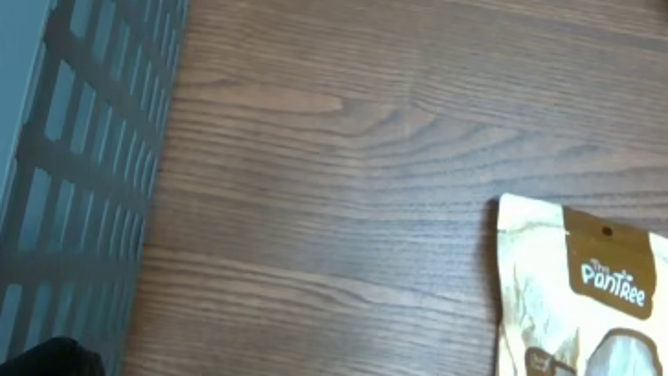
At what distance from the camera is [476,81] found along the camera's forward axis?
0.42 m

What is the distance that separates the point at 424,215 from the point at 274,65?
0.15 meters

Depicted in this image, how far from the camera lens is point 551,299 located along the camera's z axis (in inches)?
14.01

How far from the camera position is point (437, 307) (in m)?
0.40

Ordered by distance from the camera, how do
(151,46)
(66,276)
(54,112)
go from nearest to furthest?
(54,112)
(66,276)
(151,46)

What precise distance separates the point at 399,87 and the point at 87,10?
0.803ft

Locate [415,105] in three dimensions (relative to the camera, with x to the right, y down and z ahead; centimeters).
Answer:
(5.8, -5.8, 41.6)

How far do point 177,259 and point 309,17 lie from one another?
0.19 m

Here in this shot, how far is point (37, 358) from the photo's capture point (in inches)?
3.48

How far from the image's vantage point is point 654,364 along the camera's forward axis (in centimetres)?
37.9

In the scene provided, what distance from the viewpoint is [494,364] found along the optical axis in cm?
38.9

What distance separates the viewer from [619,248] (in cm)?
38.0

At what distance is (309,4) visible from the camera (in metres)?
0.42

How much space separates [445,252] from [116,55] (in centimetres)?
24.3

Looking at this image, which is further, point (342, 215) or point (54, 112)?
point (342, 215)

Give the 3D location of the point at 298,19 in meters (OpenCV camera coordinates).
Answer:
(-0.025, -0.120, 0.423)

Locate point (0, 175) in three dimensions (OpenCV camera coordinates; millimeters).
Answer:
(-83, -3, 155)

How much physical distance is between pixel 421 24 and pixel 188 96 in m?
0.17

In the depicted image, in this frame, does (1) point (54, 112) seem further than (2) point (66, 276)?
No

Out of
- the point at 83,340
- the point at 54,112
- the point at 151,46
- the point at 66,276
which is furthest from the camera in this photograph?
the point at 151,46

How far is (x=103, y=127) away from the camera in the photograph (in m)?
0.25

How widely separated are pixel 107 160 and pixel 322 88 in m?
0.18

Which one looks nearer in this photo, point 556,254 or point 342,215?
point 556,254
